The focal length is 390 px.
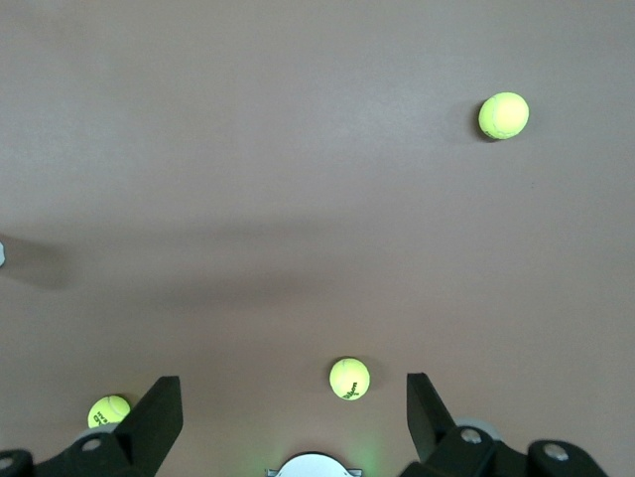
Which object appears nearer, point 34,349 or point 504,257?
point 504,257

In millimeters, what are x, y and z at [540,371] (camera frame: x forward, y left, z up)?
(679, -393, -234)

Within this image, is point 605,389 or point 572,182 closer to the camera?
point 572,182

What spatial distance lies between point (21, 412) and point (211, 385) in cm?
38.9

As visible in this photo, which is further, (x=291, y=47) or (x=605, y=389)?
(x=605, y=389)

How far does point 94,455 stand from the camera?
9.8 centimetres

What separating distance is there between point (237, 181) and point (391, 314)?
34.7 centimetres

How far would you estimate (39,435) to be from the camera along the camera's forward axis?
0.755 metres

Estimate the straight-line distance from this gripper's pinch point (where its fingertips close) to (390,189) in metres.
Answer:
0.499

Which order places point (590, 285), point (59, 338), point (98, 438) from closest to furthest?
point (98, 438) → point (590, 285) → point (59, 338)

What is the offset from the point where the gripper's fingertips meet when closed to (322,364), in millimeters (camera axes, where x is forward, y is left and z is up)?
(531, -16, -165)

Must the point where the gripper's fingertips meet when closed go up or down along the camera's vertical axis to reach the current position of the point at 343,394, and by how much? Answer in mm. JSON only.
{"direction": "down", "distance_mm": 200}

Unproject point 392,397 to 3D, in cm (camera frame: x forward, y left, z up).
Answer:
(70.4, -13.3, -29.0)

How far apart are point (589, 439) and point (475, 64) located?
27.47 inches

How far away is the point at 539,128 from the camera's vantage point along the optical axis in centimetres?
59.5

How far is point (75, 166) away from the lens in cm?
63.9

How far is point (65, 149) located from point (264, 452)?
65.4 centimetres

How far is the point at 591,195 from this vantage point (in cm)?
61.3

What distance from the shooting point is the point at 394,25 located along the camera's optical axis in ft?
1.880

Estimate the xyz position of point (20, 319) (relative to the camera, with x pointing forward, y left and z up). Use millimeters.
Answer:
(703, 554, -147)

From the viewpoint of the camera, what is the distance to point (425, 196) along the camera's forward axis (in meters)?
0.625

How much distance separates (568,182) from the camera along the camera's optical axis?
610 millimetres

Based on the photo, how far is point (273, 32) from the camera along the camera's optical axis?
58.3 cm

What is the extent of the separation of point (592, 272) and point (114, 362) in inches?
34.00

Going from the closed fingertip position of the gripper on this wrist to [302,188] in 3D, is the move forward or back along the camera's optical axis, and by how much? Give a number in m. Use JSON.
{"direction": "forward", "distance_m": 0.467}

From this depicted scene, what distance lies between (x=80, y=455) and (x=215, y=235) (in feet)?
1.871

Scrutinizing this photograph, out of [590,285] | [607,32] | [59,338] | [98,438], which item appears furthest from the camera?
[59,338]
